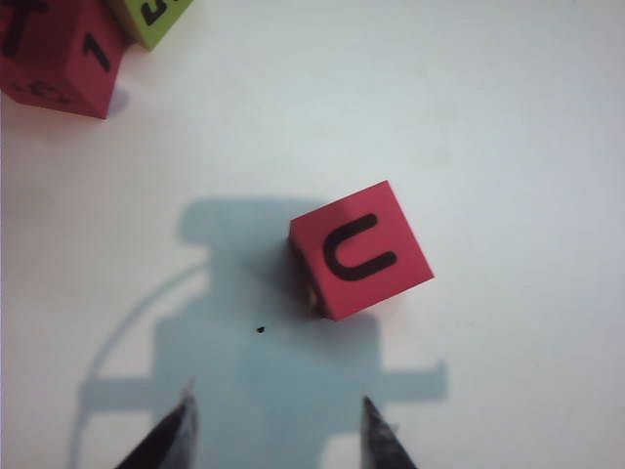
Seen from the wrist camera, should the robot steer its gripper right or left to approach the lime green block at column 146, row 20?
A) left
B) right
Answer: A) left
Filling the blank in 'the lime green block at column 146, row 20 is to the ___ of the red block at column 358, row 249', which word makes it false, left or right?
A) right
B) left
Answer: A) right
